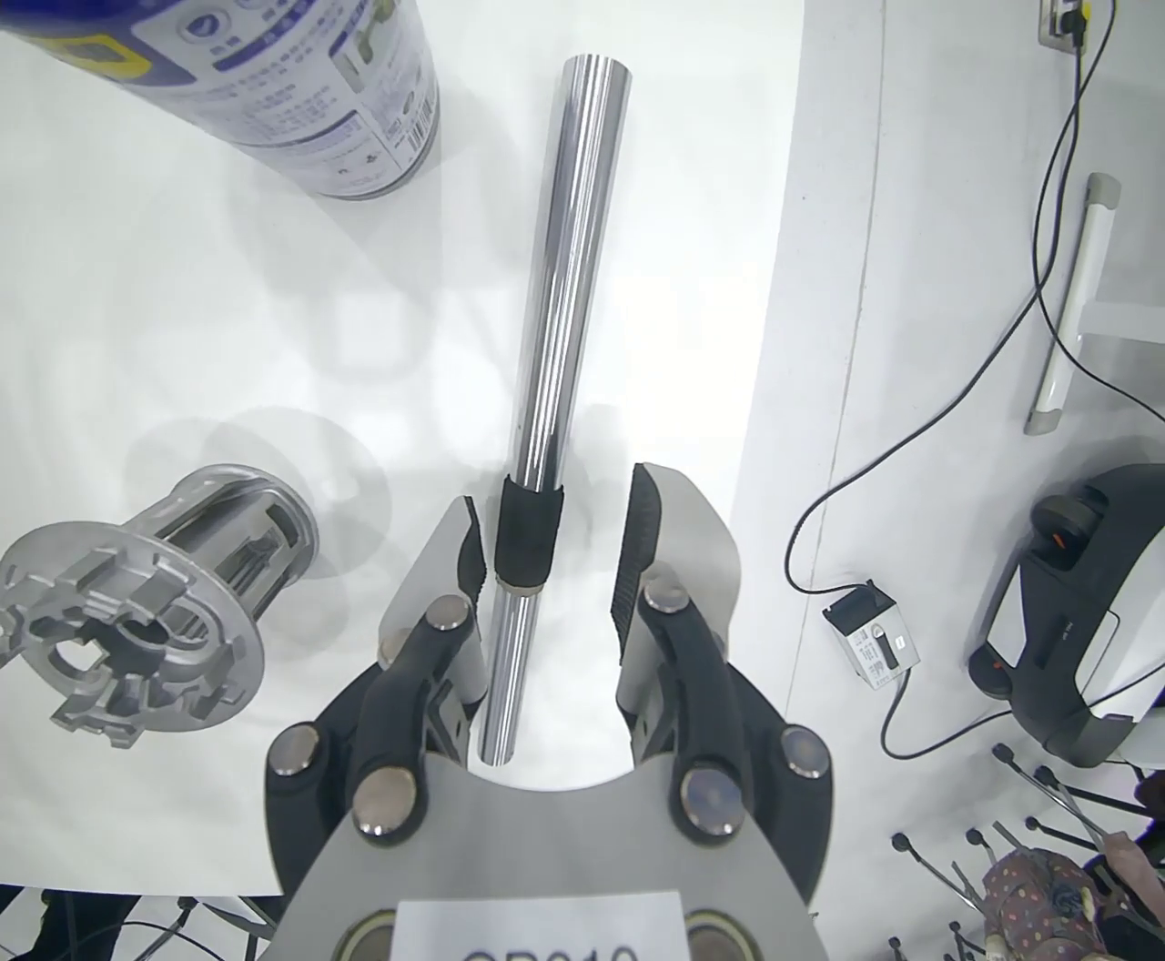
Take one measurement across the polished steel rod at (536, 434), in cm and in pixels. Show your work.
Physical size ~ 23.6 cm
Opposite edges: (484, 764), (598, 55)
Size in the image = sqrt((598 - 484)**2 + (764 - 55)**2) = 718 px
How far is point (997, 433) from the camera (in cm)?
83.5
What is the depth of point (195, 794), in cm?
18.6
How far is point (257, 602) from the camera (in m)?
0.114
